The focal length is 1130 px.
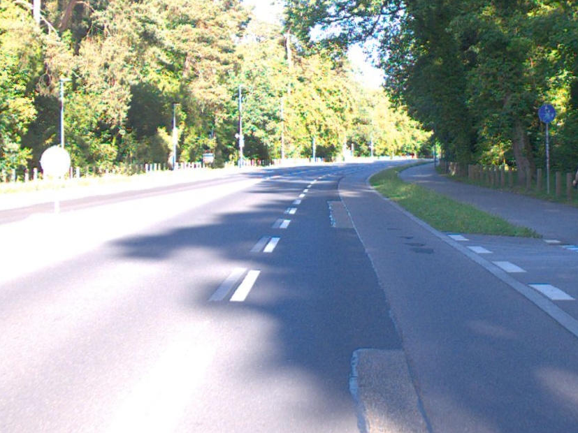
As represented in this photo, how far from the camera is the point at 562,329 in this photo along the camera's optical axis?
32.8ft

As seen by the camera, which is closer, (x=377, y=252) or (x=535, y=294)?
(x=535, y=294)

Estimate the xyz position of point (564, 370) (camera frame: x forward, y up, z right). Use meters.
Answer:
(8.17, -1.07, 2.01)

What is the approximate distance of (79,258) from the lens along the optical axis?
16.8m

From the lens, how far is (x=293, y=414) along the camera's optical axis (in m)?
6.84

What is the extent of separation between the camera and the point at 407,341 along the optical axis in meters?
9.46

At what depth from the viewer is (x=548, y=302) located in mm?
11538

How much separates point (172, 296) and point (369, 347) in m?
3.74

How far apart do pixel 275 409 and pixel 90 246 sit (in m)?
12.4

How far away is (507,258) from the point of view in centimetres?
1669

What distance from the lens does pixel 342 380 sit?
25.2 ft

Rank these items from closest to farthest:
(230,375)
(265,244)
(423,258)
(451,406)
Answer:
(451,406)
(230,375)
(423,258)
(265,244)

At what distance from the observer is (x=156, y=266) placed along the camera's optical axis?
1566cm

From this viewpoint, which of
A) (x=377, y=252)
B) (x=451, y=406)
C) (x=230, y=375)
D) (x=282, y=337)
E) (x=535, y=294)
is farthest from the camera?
(x=377, y=252)

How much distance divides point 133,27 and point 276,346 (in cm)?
6080

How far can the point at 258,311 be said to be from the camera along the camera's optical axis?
11.1 metres

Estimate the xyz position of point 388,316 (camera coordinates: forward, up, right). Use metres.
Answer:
(10.86, -0.92, 0.96)

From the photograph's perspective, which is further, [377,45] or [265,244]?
[377,45]

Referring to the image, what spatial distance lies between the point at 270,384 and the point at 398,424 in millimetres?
1503

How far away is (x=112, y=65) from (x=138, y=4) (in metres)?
4.44

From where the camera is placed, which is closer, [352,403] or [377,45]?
[352,403]

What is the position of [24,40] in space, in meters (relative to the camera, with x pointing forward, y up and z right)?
(51.55, 7.60, -11.90)

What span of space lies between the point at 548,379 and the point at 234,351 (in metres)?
2.56
